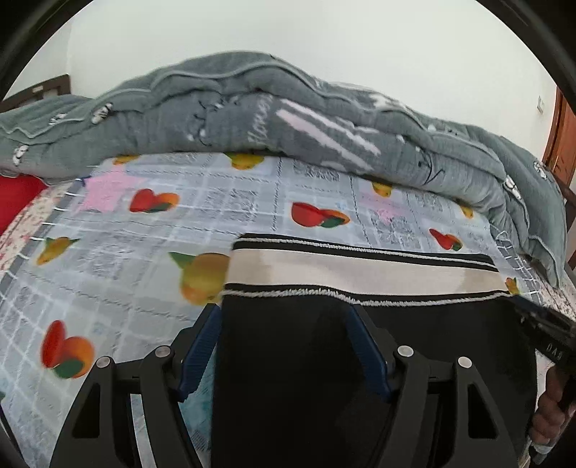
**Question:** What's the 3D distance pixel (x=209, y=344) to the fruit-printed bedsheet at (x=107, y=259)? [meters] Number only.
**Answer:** 0.184

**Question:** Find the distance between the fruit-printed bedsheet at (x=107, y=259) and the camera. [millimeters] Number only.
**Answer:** 183

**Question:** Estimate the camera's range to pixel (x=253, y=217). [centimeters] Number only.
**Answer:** 27.5

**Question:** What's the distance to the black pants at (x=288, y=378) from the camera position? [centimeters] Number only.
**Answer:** 11.0

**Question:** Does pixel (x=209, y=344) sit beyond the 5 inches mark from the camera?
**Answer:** no

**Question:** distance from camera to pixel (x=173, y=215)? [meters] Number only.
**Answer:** 0.260

